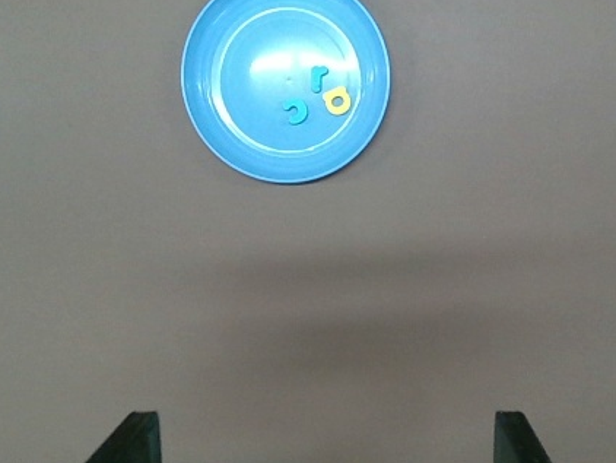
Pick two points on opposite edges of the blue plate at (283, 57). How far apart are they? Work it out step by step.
Real span ≈ 19.6 cm
Edge pixels: (181, 77), (389, 77)
Apparent span = 389 - 181 = 208 px
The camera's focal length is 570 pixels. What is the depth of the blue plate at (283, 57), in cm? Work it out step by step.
Distance = focal length * real span / apparent span = 570 * 19.6 / 208 = 53.7 cm
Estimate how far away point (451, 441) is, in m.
0.610
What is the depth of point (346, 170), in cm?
56.7
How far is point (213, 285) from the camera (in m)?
0.584
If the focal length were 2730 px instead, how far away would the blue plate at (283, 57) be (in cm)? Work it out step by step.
Distance = focal length * real span / apparent span = 2730 * 19.6 / 208 = 257.3 cm
